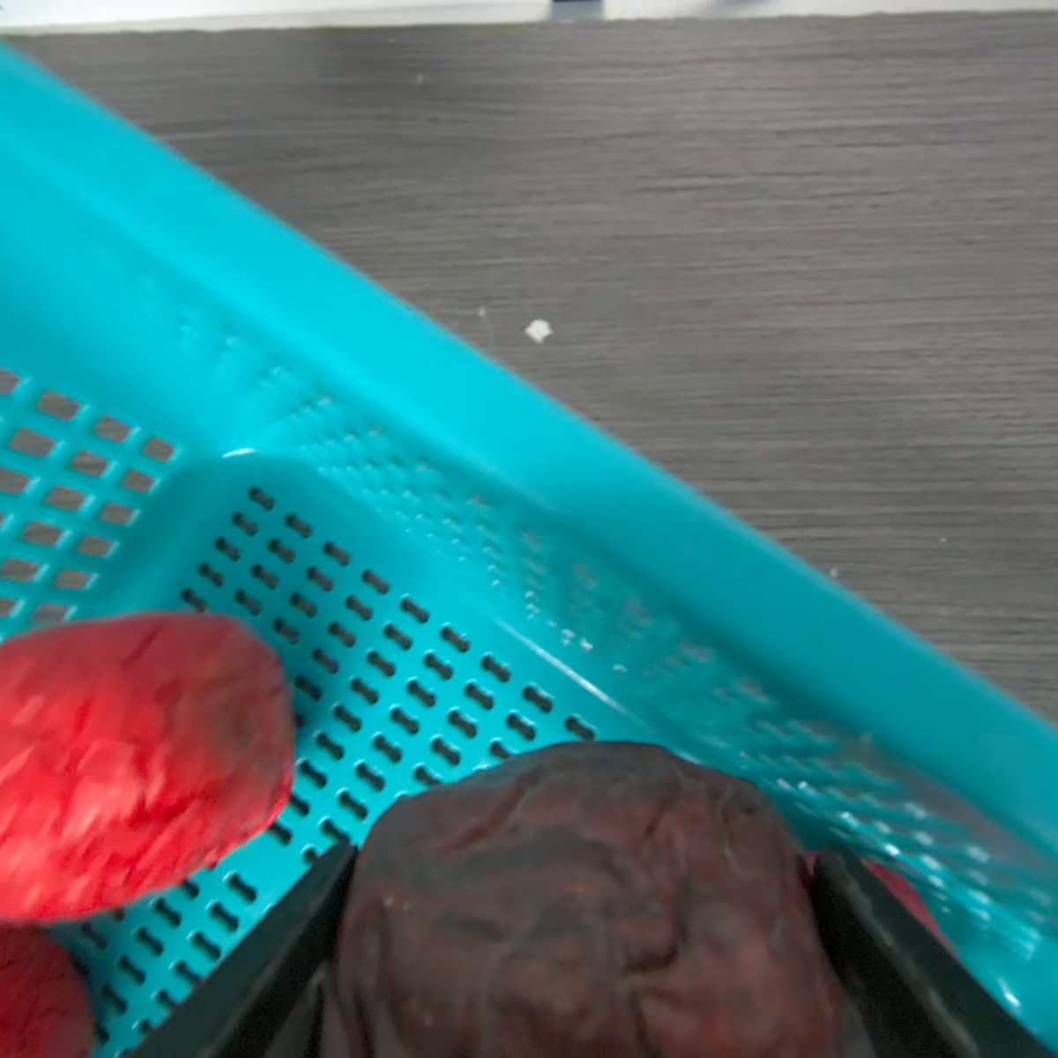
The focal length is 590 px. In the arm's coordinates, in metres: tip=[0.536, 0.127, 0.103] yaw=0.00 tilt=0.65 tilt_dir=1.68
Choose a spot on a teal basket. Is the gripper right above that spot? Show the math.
Teal basket: pixel (696, 566)
Where the gripper would land: (625, 770)
Offset right in the image ≈ 0.014 m
Offset up in the image ≈ 0.042 m
Image right, in the arm's axes = (cos(yaw), sin(yaw)) = (cos(0.00), sin(0.00)) = (1.000, 0.000)
Image up, in the arm's axes = (-sin(yaw), cos(yaw)) = (0.000, 1.000)
Move = offset right * image right + offset up * image up = 0.014 * (1.000, 0.000) + 0.042 * (0.000, 1.000) = (0.014, 0.042) m
Target = tip + move = (0.536, 0.127) + (0.014, 0.042) = (0.550, 0.169) m
Length of the move = sqrt(0.014^2 + 0.042^2) = 0.044 m
Lined up (within 0.02 m)? 0.044 >= 0.02, so no
